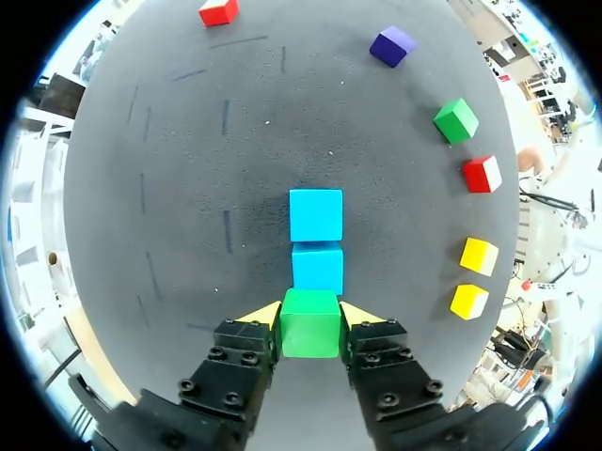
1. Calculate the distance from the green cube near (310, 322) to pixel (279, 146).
4.6 inches
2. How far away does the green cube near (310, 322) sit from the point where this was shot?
3.5 inches
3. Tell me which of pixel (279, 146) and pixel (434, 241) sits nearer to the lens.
Pixel (279, 146)
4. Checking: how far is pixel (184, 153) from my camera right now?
5.0 inches
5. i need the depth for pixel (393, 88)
5.3 inches
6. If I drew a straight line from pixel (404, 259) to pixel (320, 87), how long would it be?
6.3 inches
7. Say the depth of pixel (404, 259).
6.1 inches
